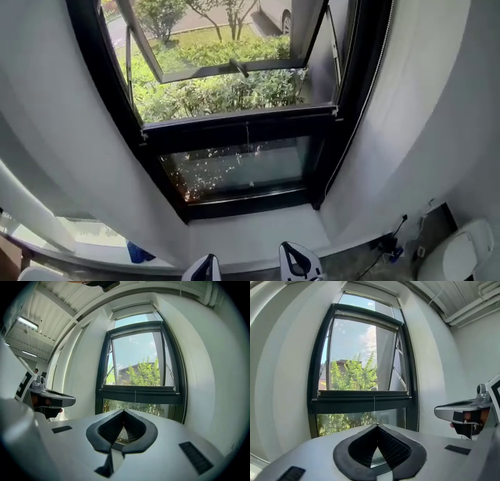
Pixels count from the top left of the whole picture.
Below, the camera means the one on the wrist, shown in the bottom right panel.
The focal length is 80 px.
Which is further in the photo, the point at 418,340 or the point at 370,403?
the point at 418,340

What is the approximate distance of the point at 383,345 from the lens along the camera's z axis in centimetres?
82.3

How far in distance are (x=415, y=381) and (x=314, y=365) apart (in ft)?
2.412

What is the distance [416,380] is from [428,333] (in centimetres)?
40.4

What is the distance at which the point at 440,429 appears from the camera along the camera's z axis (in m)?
0.371

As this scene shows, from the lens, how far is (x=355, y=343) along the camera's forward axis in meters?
0.717

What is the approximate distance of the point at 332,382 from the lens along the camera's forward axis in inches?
26.94

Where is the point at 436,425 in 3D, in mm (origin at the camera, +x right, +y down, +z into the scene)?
(436, 308, 404)

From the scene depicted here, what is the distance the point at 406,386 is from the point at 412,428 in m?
0.384

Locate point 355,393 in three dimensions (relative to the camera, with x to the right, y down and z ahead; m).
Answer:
(-0.118, 0.074, 0.459)

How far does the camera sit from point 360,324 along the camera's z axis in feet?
2.290

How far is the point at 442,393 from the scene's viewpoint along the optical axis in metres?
0.406

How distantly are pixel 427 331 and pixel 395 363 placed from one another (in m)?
0.449

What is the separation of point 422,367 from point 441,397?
277 millimetres

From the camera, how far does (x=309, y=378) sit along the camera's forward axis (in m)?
0.355

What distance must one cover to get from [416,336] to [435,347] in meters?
0.235

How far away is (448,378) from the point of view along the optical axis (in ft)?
1.244

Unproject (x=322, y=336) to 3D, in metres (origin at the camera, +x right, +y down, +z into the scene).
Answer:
(-0.345, -0.297, 0.423)

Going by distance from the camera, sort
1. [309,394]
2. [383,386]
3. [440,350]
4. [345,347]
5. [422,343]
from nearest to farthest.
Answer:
[309,394]
[440,350]
[422,343]
[345,347]
[383,386]

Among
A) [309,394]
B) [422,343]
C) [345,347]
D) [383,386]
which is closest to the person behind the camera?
[309,394]

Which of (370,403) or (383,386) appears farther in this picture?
(383,386)

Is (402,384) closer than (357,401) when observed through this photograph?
No

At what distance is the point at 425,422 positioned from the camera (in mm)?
497
